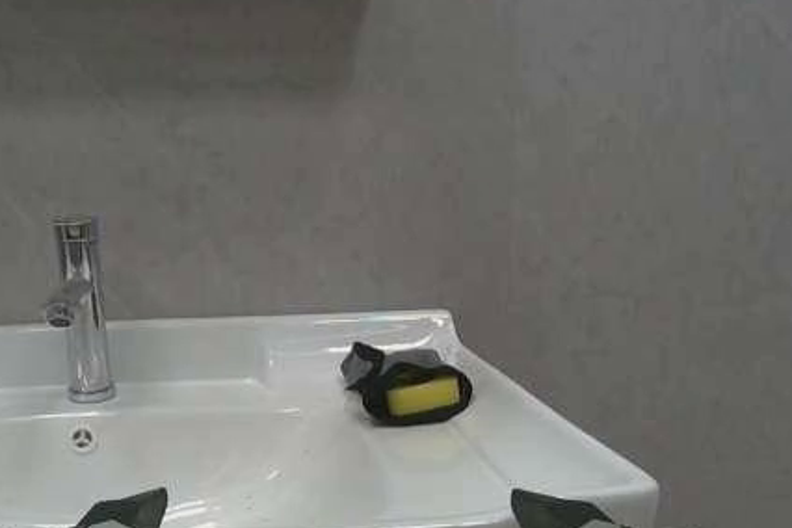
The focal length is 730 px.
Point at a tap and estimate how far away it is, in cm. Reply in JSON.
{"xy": [73, 307], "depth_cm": 65.5}
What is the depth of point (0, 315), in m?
0.81
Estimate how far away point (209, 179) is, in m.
0.81
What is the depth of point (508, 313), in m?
0.87
